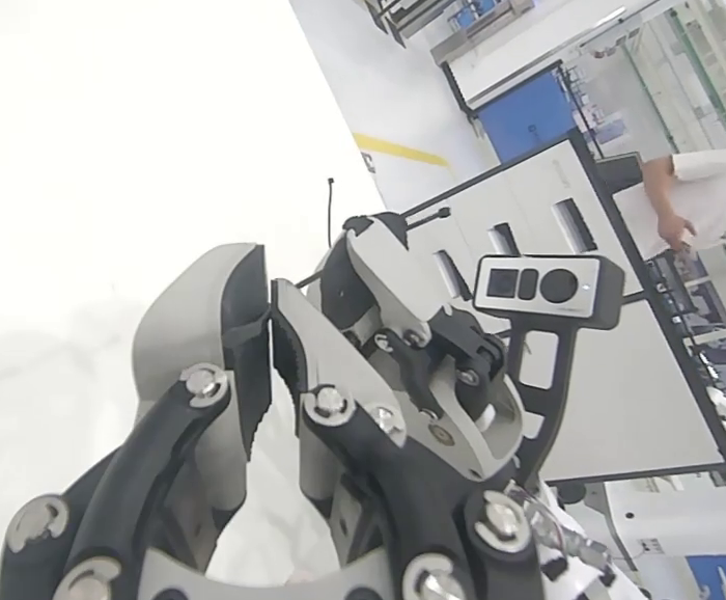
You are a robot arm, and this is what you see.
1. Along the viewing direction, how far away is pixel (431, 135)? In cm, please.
327.3 cm
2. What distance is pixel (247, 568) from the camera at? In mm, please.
239 mm
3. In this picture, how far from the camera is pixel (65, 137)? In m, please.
0.223 m
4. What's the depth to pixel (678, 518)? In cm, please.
261.7 cm
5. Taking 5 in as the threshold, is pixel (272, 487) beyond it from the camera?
yes
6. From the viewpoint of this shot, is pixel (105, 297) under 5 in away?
no
